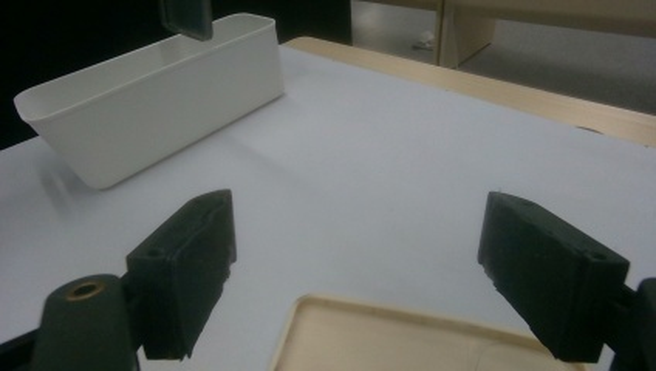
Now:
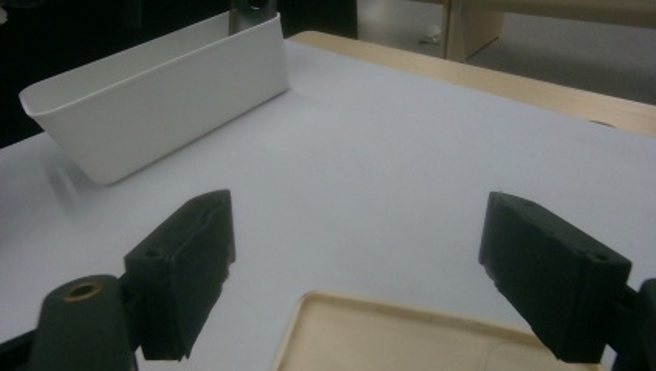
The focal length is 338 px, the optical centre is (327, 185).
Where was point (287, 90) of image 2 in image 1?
[281, 95]
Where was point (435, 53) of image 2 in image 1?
[428, 59]
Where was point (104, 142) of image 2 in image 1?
[99, 147]
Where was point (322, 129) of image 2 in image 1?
[317, 134]
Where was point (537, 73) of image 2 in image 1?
[528, 79]
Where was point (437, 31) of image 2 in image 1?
[430, 37]
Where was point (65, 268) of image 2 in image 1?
[60, 273]
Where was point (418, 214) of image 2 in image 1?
[411, 218]
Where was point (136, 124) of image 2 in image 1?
[132, 129]
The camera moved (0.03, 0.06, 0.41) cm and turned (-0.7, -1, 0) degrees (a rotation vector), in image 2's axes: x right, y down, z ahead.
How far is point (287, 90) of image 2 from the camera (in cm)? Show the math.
In image 1: (281, 95)
Lens distortion: small
With the camera's turn undone = (281, 95) rotated by (0.7, 1, 0) degrees = (287, 91)
Disparity in y = 91 - 90 = 1 px, too small to triangulate
Estimated depth: about 45.7 cm
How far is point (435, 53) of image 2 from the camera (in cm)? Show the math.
In image 1: (428, 59)
Lens distortion: small
With the camera's turn undone = (428, 59) rotated by (0.7, 1, 0) degrees = (435, 54)
Disparity in y = 54 - 53 = 1 px, too small to triangulate
Estimated depth: about 209.1 cm
